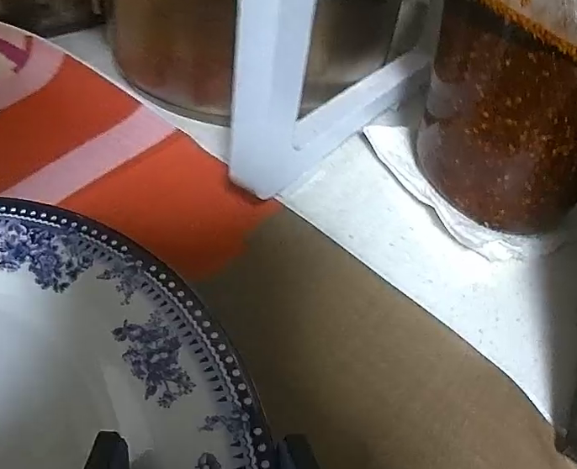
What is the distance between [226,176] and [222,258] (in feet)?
0.148

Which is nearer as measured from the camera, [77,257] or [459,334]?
[77,257]

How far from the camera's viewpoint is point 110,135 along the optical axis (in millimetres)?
231

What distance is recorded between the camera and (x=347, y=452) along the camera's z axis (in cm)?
15.1

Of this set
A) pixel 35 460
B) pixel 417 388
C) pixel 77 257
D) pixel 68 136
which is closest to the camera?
pixel 35 460

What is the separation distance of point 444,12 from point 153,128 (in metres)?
0.141

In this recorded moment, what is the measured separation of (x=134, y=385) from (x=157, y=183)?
107 mm

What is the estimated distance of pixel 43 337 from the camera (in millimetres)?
138

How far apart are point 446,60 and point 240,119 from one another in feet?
0.304

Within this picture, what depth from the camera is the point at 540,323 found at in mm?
199

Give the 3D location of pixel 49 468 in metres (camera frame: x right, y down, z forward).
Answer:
(-0.062, 0.061, 0.116)

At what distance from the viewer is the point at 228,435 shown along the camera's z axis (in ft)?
0.379

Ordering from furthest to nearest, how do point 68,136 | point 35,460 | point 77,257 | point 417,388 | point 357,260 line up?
point 68,136 → point 357,260 → point 417,388 → point 77,257 → point 35,460

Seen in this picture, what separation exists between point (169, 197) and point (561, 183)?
16.3 cm

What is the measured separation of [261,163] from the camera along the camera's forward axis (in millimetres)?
182

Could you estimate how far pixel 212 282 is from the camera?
7.30 inches

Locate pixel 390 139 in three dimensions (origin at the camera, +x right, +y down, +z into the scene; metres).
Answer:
(0.051, -0.048, 0.252)

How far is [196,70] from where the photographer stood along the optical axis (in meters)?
0.225

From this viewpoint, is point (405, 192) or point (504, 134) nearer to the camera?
point (504, 134)

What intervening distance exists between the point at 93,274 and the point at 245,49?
0.269 feet

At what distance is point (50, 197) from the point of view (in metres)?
0.200

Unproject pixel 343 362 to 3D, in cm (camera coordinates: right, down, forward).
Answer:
(1.9, 4.3, 17.2)

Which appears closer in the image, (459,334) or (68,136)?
(459,334)
